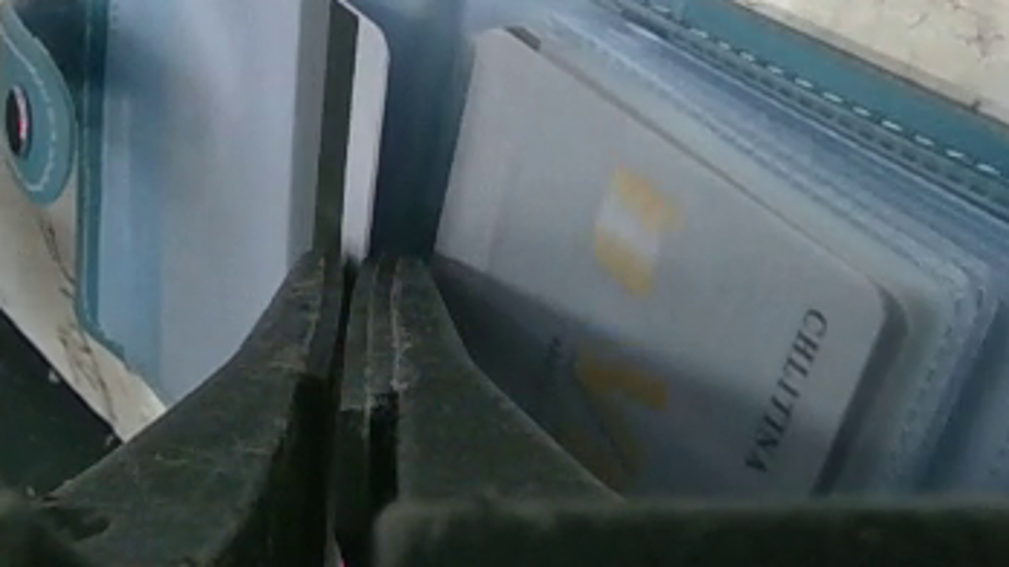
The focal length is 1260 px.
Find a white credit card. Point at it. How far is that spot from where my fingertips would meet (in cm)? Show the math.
Where the fingertips would meet: at (362, 279), depth ≈ 14.9 cm
White credit card: at (686, 334), depth ≈ 12.3 cm
Forward = object depth − fingertip depth = 12.3 − 14.9 = -2.6 cm
Right of the fingertips ≈ 3.3 cm
Down from the fingertips ≈ 0.2 cm
Total distance = √(forward² + right² + down²) = √((-2.6)² + 3.3² + 0.2²) = 4.2 cm
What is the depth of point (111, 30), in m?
0.191
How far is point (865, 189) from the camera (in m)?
0.110
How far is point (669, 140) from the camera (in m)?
0.121
